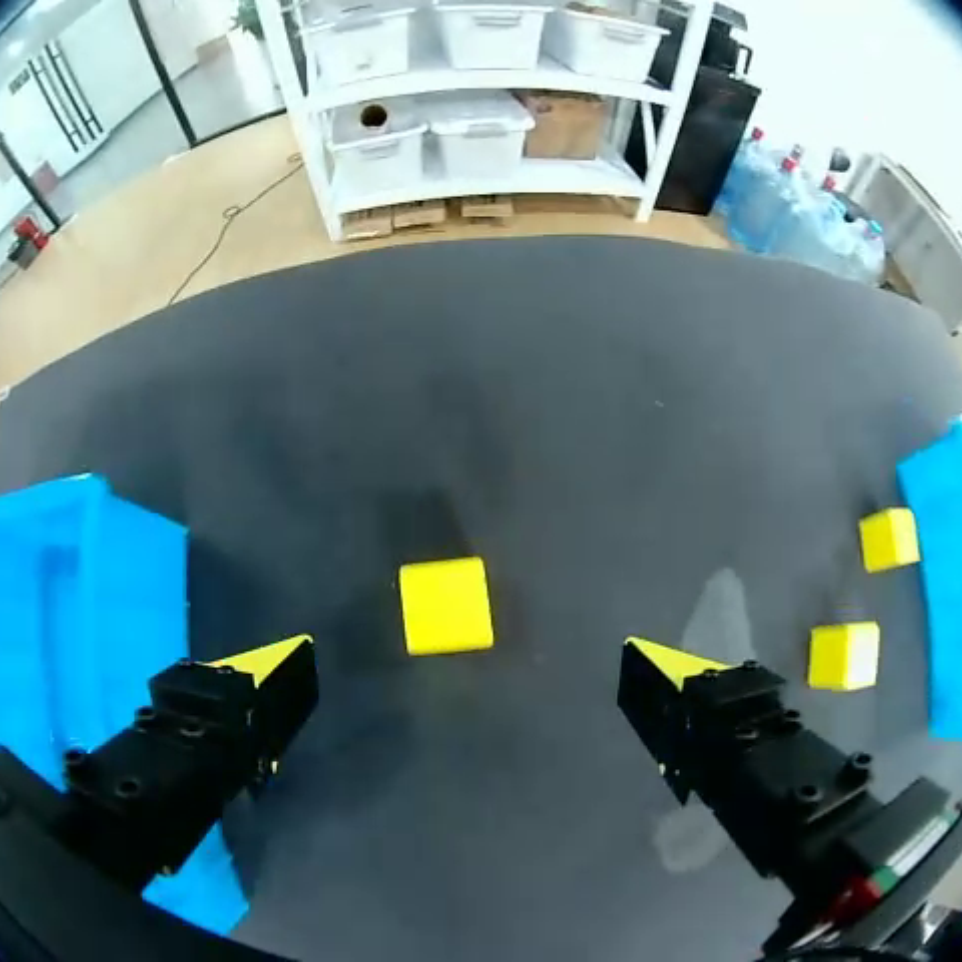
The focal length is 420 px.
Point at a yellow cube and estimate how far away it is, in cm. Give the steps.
Position in the image: (443, 592)
Endpoints: (440, 562), (450, 652)
Apparent span = √((450 - 440)² + (652 - 562)²) = 91 px
Actual span ≈ 3.2 cm
Depth = focal length · actual span / apparent span = 420 · 3.2 / 91 = 14.8 cm
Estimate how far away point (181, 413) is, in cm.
20.1
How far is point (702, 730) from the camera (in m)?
0.062
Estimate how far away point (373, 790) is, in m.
0.145
